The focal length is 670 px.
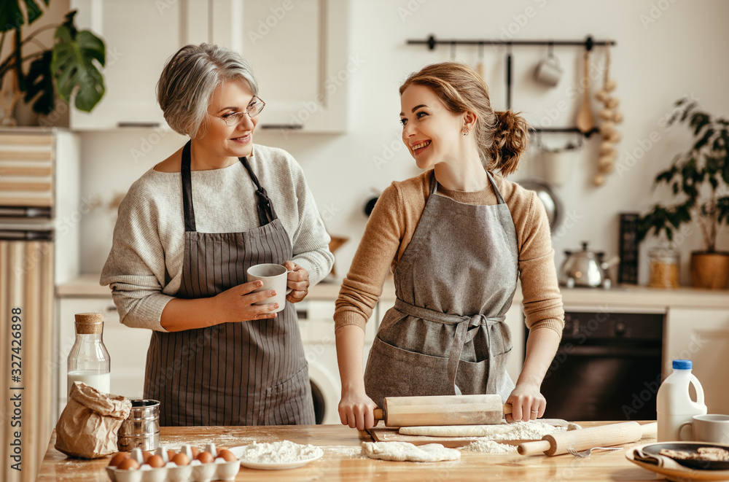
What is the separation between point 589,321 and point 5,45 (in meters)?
2.89

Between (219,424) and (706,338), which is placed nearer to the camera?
(219,424)

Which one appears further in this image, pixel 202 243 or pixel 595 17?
pixel 595 17

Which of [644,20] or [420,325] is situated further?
[644,20]

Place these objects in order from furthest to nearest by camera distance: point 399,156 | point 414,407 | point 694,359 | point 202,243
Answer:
point 399,156
point 694,359
point 202,243
point 414,407

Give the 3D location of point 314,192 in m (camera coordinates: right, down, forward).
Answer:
(-0.25, -0.24, 3.32)

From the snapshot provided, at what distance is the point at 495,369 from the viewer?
4.69 ft

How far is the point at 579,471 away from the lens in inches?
42.6

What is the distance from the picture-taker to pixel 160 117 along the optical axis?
9.53 feet

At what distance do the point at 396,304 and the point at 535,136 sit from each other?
204cm

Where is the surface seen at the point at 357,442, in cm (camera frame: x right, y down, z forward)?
(-1, 36, 121)

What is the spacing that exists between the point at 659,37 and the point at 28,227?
9.77 ft

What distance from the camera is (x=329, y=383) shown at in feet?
9.09

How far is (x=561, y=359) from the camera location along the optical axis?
2.83 m

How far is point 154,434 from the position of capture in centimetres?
115

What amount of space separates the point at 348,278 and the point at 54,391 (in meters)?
1.95

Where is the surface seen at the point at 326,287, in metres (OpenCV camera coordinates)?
(-0.16, 0.19, 2.77)

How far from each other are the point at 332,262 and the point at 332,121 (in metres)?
1.43

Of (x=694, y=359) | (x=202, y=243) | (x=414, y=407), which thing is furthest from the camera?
(x=694, y=359)

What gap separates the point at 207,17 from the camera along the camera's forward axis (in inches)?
113

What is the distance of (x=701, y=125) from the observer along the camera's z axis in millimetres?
2977

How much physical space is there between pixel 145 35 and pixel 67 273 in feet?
3.55

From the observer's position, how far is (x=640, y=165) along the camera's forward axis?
3295 mm
